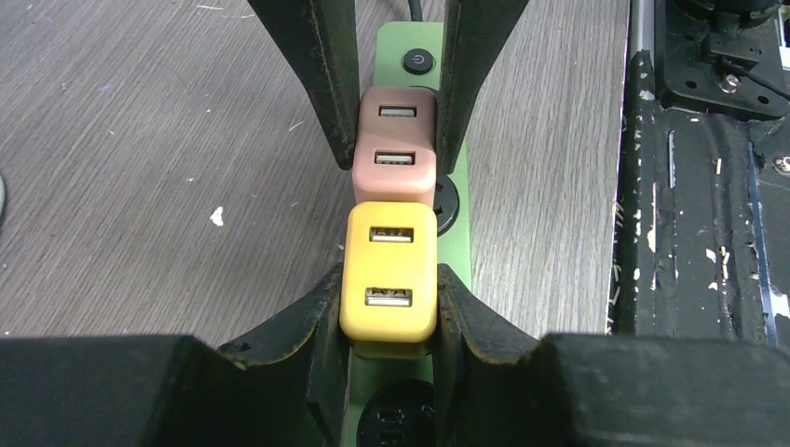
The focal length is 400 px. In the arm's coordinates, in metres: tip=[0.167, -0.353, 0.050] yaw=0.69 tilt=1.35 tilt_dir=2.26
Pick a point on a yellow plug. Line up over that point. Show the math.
Yellow plug: pixel (388, 295)
Where the gripper would land: (388, 274)
Error right in the picture ≈ 0.000 m
Error up in the picture ≈ -0.020 m
Picture right, in the arm's axes = (cos(yaw), sin(yaw)) = (cos(0.69), sin(0.69)) = (0.771, 0.637)
Picture up, in the arm's axes = (-sin(yaw), cos(yaw)) = (-0.637, 0.771)
Move = error right × picture right + error up × picture up = 0.000 × (0.771, 0.637) + (-0.020) × (-0.637, 0.771) = (0.013, -0.015) m
New position = tip + move = (0.167, -0.353) + (0.013, -0.015) = (0.180, -0.368) m
Distance to move = √(0.013² + (-0.015)²) = 0.01985 m
Lined up already (within 0.02 m)? 0.01985 < 0.02, so yes
